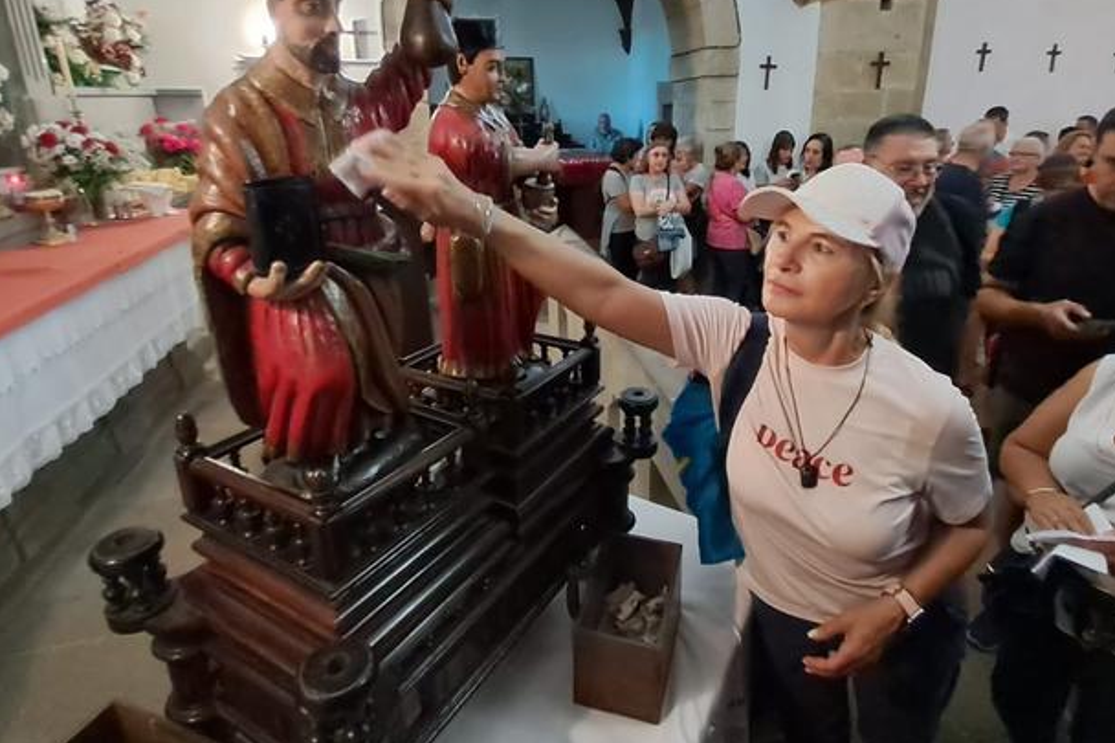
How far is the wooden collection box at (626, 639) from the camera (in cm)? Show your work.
Opposite edges: (639, 535), (613, 714)
True size ≈ 37.7 cm
Size in pixels = sqrt((639 - 613)^2 + (714 - 535)^2) = 181 px
Focal length ≈ 650 px
Distance from the camera = focal length * true size / size in pixels = 650 * 37.7 / 181 = 135.4 cm
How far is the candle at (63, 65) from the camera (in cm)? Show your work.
Opposite edges: (56, 35), (70, 94)
True size ≈ 39.7 cm
Size in pixels = sqrt((70 - 56)^2 + (94 - 35)^2) = 61 px
Distance from the camera = focal length * true size / size in pixels = 650 * 39.7 / 61 = 423.0 cm
